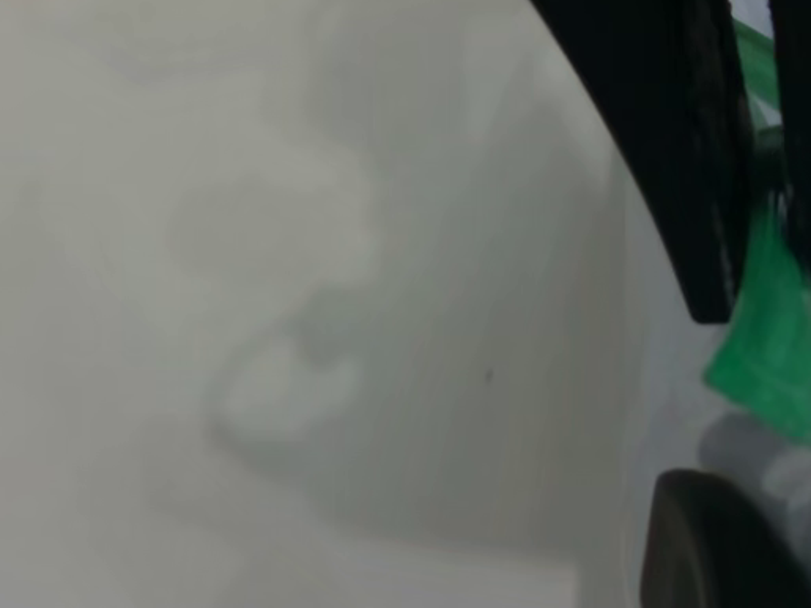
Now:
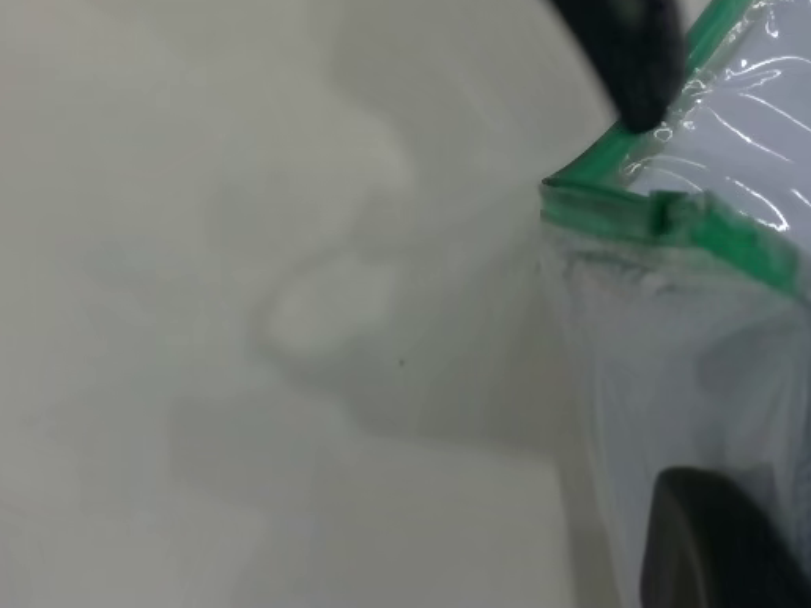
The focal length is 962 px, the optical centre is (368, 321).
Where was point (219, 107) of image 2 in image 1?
[156, 186]
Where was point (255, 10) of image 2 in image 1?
[198, 82]
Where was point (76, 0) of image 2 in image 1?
[9, 65]
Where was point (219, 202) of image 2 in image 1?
[152, 289]
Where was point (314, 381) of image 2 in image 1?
[247, 494]
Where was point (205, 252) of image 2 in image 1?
[135, 345]
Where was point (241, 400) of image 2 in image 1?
[167, 513]
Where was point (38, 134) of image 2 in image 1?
out of view
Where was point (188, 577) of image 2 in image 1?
out of view
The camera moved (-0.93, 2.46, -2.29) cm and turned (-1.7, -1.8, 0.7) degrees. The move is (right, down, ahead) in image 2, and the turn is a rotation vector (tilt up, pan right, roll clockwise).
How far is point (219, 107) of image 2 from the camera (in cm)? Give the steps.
Same point in image 1: (156, 186)
Lens distortion: small
With the camera's turn undone = (156, 186) rotated by (1.7, 1.8, -0.7) degrees = (185, 160)
Shift in y = 160 - 107 = 53 px
Pixels from centre = 160 - 321 = -161 px
Depth = (focal length · move down - pixels from centre · move ahead) / shift = (962 · 2.46 - (-161) · (-2.29)) / 53 = (2366.52 - 368.69) / 53 = 1997.83 / 53 = 37.7 cm
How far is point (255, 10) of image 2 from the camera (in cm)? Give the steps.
Same point in image 1: (198, 82)
Lens distortion: small
With the camera's turn undone = (198, 82) rotated by (1.7, 1.8, -0.7) degrees = (225, 55)
Shift in y = 55 - 10 = 45 px
Pixels from centre = 55 - 321 = -266 px
Depth = (focal length · move down - pixels from centre · move ahead) / shift = (962 · 2.46 - (-266) · (-2.29)) / 45 = (2366.52 - 609.14) / 45 = 1757.38 / 45 = 39.1 cm
